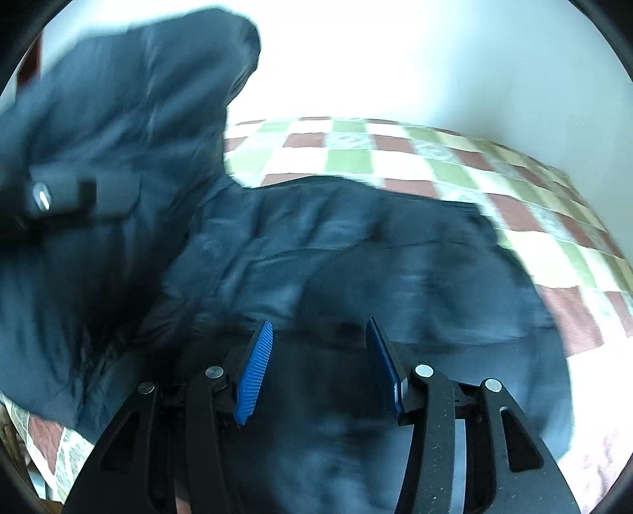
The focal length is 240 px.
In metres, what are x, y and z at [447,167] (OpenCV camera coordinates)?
(0.255, -0.196, 0.410)

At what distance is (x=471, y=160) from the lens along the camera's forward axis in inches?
17.43

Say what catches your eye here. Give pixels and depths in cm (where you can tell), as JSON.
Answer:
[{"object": "jacket", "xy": [356, 257]}, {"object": "bed", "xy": [435, 158], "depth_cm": 43.2}]

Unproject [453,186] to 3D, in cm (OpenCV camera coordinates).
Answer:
(23.0, -13.4, 35.8)

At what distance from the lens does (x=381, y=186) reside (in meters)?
0.352

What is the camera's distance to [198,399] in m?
0.056

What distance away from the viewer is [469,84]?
0.482 metres

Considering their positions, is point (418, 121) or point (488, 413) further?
point (418, 121)

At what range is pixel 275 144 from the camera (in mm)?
482

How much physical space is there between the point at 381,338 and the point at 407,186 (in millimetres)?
320

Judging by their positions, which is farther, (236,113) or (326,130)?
(236,113)

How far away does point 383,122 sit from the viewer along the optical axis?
1.941ft

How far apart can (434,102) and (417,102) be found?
0.185ft

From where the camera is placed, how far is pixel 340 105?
62.9 centimetres

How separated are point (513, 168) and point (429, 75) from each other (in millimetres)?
365

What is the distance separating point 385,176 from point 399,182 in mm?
28

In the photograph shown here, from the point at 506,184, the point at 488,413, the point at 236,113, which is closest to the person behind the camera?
the point at 488,413

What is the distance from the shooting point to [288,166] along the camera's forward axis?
40.3 centimetres
